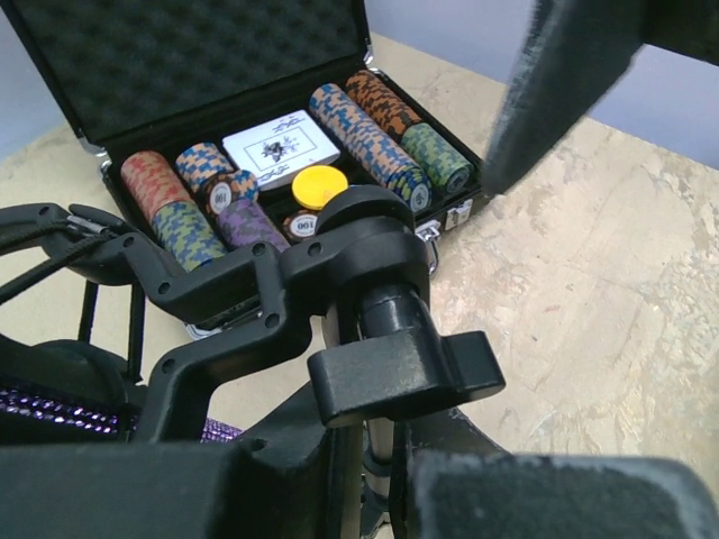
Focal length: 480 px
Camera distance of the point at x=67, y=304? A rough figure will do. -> The camera is 402 mm from the point at x=67, y=304.
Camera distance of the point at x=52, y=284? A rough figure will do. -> The camera is 411 mm from the point at x=52, y=284.
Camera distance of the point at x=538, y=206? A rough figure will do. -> The camera is 474 mm from the point at x=538, y=206.
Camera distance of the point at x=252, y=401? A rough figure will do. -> The camera is 358 mm from the point at x=252, y=401.
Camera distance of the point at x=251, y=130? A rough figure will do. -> The camera is 480 mm from the point at x=251, y=130.
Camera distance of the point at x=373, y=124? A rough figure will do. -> The camera is 466 mm from the point at x=373, y=124.
